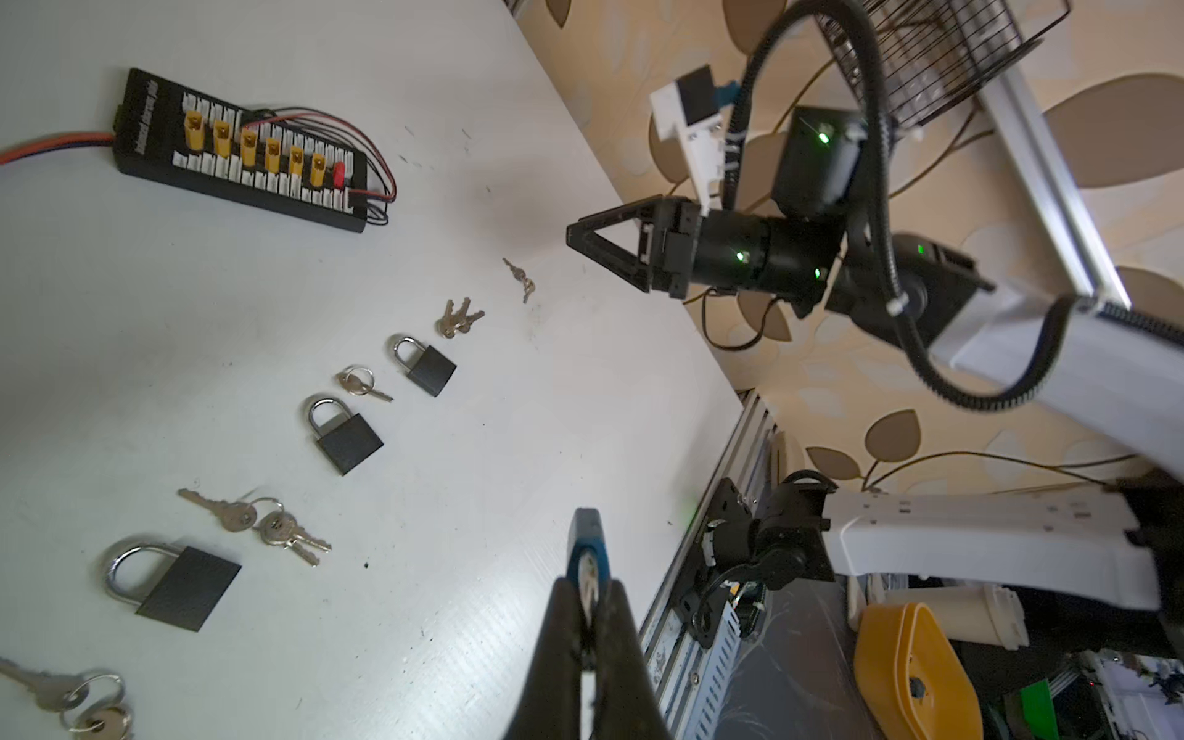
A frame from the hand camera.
(1) Tell me if the connector board would slide into a 4.1 cm opening without touching the sides.
Solution: No.
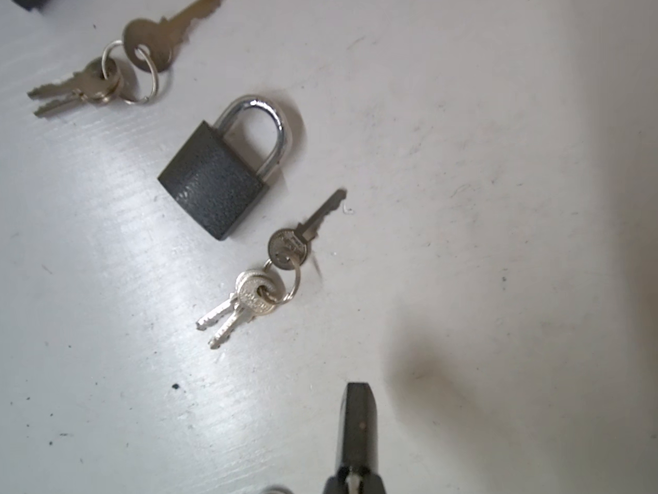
(2) Tell me if the padlock located at (209, 178) would slide into a 2 cm opening without touching the sides.
Solution: No.
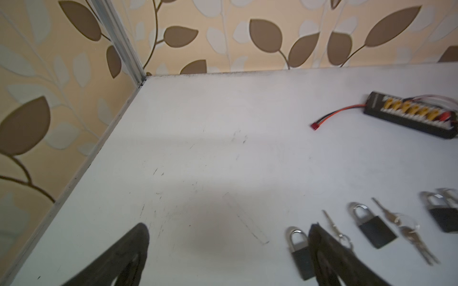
(3) Tell me if the dark padlock located at (379, 233) would slide into a 5 cm opening without touching the sides.
Solution: Yes.
